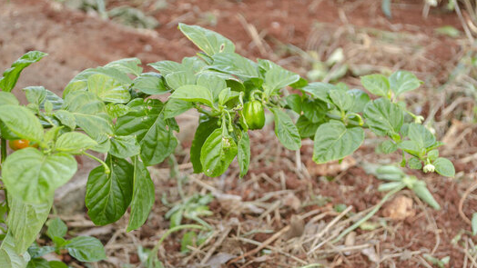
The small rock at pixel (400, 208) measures 0.05m across.
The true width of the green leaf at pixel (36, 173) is 0.06m.
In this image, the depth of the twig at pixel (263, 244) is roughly 1.23m.
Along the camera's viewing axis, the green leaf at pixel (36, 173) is 0.76m out.
